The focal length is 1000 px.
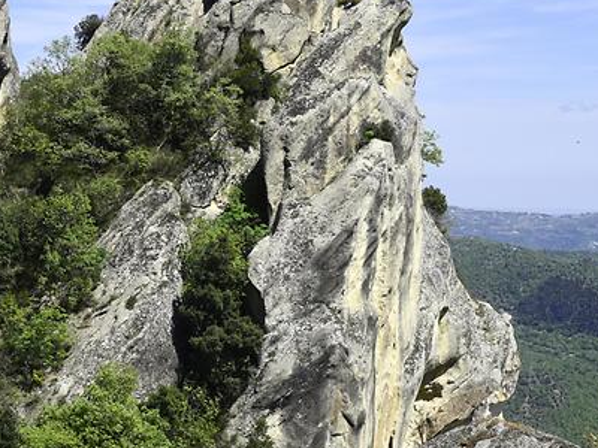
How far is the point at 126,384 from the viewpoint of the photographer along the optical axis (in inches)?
1290

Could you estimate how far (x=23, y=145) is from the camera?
4229cm

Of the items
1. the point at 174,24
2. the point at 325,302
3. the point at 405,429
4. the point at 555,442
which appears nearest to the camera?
the point at 555,442

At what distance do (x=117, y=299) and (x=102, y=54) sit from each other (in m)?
13.5

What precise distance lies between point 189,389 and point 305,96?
1272 cm

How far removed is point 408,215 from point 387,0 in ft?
37.6

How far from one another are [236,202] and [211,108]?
16.0 feet

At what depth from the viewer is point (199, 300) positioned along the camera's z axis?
35.9 meters

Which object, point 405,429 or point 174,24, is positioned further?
point 174,24

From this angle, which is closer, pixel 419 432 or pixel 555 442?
pixel 555 442

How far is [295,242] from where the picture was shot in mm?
36474

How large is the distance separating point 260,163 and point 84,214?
7.30m

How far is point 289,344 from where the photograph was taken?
35.0 metres

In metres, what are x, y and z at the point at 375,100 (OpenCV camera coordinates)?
(3.02, -4.89, 39.98)

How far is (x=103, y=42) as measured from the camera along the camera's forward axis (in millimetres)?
45586

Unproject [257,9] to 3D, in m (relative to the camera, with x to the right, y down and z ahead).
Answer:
(-1.91, -9.89, 46.02)

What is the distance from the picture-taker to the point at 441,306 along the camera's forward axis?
44.9 m

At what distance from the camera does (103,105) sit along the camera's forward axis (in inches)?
1727

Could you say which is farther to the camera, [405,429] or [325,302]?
[405,429]

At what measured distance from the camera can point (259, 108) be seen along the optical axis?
1724 inches

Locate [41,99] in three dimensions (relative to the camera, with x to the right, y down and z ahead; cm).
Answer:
(-1166, -565, 4442)

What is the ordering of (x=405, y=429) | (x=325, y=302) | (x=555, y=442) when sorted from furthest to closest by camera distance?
1. (x=405, y=429)
2. (x=325, y=302)
3. (x=555, y=442)

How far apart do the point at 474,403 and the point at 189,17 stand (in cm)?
2511
